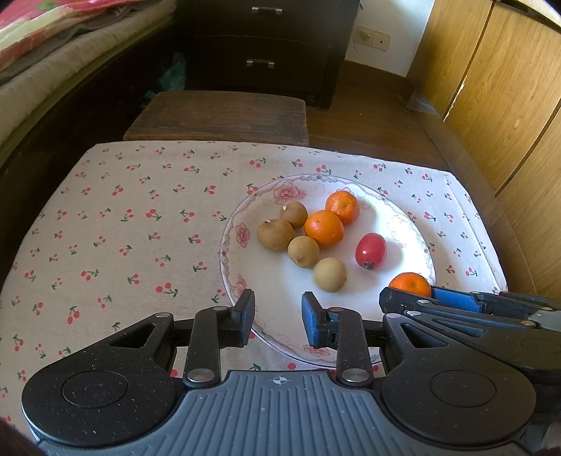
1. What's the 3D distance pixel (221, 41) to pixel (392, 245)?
82.9 centimetres.
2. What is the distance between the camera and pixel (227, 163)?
30.6 centimetres.
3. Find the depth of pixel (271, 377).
6.0 centimetres.
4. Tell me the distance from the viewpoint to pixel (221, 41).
66.8 centimetres.
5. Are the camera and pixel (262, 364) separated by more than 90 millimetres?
Yes.
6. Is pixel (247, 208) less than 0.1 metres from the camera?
No.
